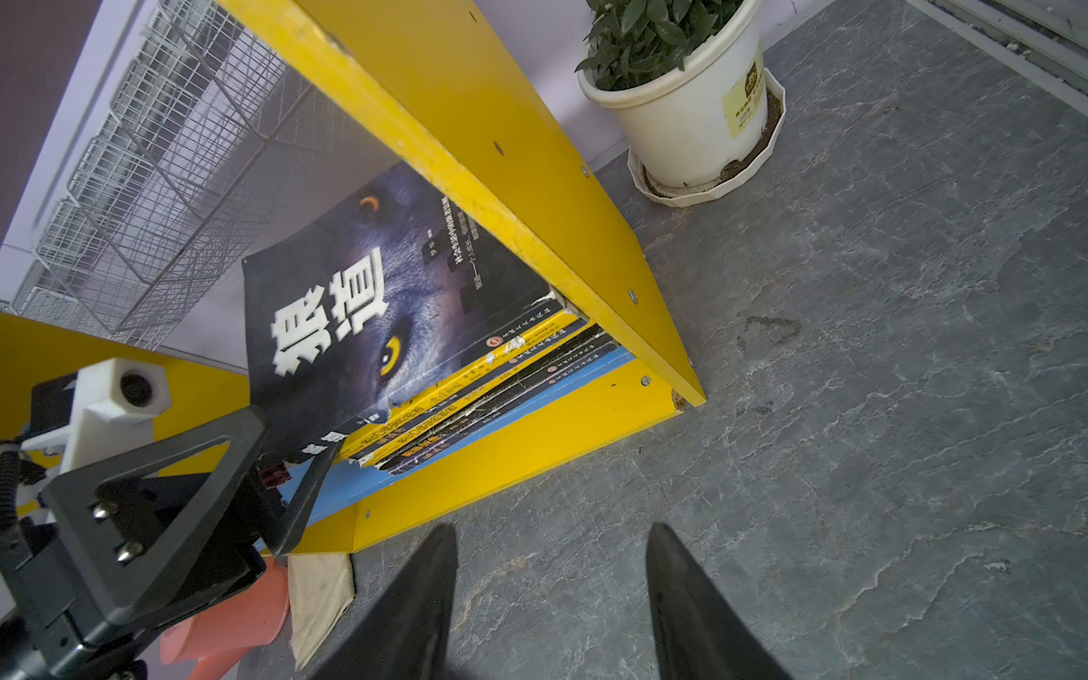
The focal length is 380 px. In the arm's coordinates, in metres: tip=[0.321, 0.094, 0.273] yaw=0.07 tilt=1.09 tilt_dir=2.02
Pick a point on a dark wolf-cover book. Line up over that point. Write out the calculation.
Dark wolf-cover book: pixel (364, 306)
Spot straight below the gripper: (751, 545)
Error right in the picture ≈ -0.152 m
Error up in the picture ≈ 0.128 m
Picture right, in the arm's axes = (cos(yaw), sin(yaw)) = (cos(0.07), sin(0.07)) = (0.998, 0.070)
Picture up, in the arm's axes = (-sin(yaw), cos(yaw)) = (-0.070, 0.998)
Move = error right × picture right + error up × picture up = -0.152 × (0.998, 0.070) + 0.128 × (-0.070, 0.998) = (-0.161, 0.117) m
Goal = tip + move = (0.321, 0.094) + (-0.161, 0.117) = (0.160, 0.211) m
Length of the move = √((-0.161)² + 0.117²) = 0.199 m
Lined up already (within 0.02 m)? 0.199 ≥ 0.02, so no
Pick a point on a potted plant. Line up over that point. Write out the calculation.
Potted plant: pixel (689, 88)
Spot straight below the gripper: (751, 545)
Error right in the picture ≈ 0.051 m (as if seen from straight overhead; perspective puts the point's pixel left of the landing spot)
Error up in the picture ≈ 0.306 m
Picture right, in the arm's axes = (cos(yaw), sin(yaw)) = (cos(0.07), sin(0.07)) = (0.998, 0.070)
Picture up, in the arm's axes = (-sin(yaw), cos(yaw)) = (-0.070, 0.998)
Move = error right × picture right + error up × picture up = 0.051 × (0.998, 0.070) + 0.306 × (-0.070, 0.998) = (0.029, 0.309) m
Goal = tip + move = (0.321, 0.094) + (0.029, 0.309) = (0.350, 0.403) m
Length of the move = √(0.029² + 0.309²) = 0.310 m
Lined up already (within 0.02 m)? 0.310 ≥ 0.02, so no
